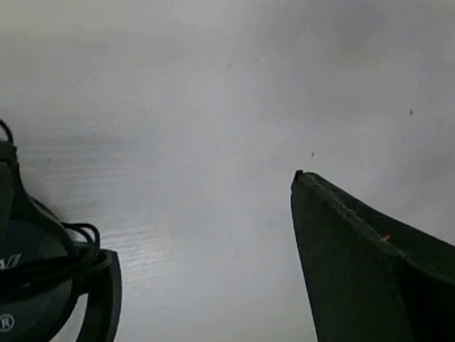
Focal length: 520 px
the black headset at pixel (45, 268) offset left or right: 4.3 cm to the left
